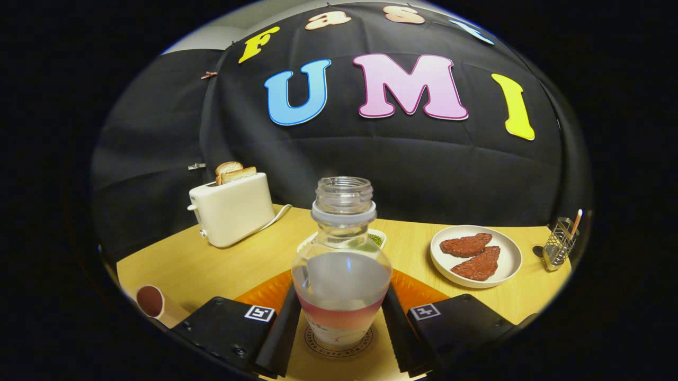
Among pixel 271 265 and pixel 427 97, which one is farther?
pixel 427 97

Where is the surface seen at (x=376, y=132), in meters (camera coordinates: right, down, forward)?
(0.102, -0.226, 0.486)

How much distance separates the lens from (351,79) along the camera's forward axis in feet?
1.459

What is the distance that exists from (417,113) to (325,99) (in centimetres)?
30.6

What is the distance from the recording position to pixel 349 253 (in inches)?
3.54

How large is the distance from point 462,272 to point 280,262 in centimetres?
31.5

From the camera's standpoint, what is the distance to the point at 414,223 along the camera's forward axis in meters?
0.400

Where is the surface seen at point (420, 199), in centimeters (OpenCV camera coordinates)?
(24.2, 0.8, 50.4)

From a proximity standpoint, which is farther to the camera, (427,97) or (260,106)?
(260,106)

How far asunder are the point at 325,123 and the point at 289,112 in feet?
0.557

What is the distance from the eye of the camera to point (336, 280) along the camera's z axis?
0.271 ft

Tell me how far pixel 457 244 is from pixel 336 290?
0.292 metres

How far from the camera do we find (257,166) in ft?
2.293

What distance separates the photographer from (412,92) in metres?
0.400

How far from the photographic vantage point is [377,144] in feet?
1.634

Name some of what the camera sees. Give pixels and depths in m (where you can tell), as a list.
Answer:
- cream toaster (233, 209): 0.352 m
- wire holder (559, 246)
- white plate (508, 264)
- bottle (341, 275): 0.084 m
- cup (151, 301)
- desk (212, 264): 0.265 m

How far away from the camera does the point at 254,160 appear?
694 mm

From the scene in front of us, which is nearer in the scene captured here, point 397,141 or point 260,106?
point 397,141
